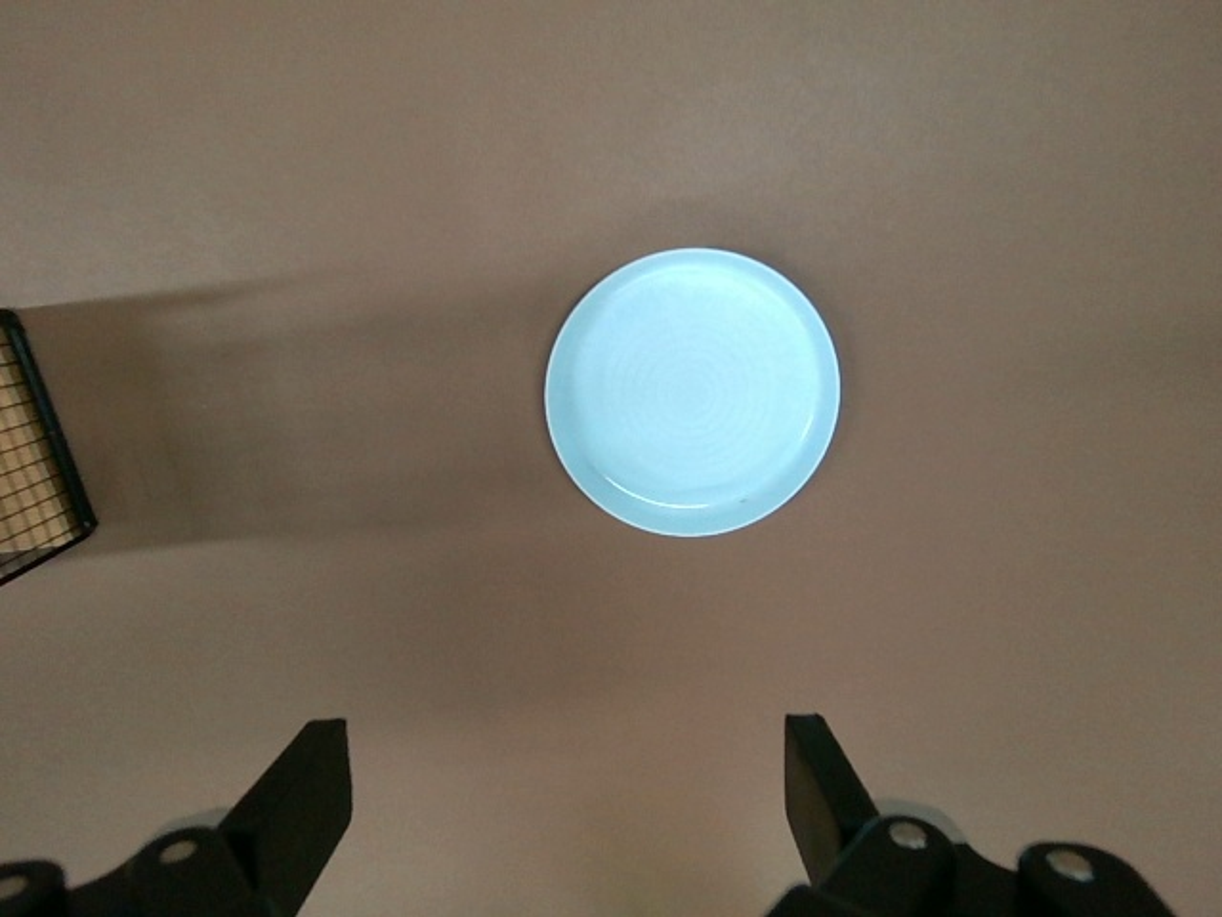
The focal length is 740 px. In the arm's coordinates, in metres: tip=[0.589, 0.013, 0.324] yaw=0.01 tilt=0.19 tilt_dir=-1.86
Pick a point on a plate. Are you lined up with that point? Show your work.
Plate: pixel (694, 373)
Where the gripper would land: (622, 401)
Offset right in the image ≈ 0.047 m
Offset up in the image ≈ 0.019 m
Image right, in the arm's axes = (cos(yaw), sin(yaw)) = (cos(0.01), sin(0.01)) = (1.000, 0.010)
Image up, in the arm's axes = (-sin(yaw), cos(yaw)) = (-0.010, 1.000)
Move = offset right × image right + offset up × image up = 0.047 × (1.000, 0.010) + 0.019 × (-0.010, 1.000) = (0.047, 0.019) m
Target = tip + move = (0.589, 0.013) + (0.047, 0.019) = (0.636, 0.032) m
Length of the move = √(0.047² + 0.019²) = 0.051 m
Lined up (within 0.02 m)? 0.051 ≥ 0.02, so no
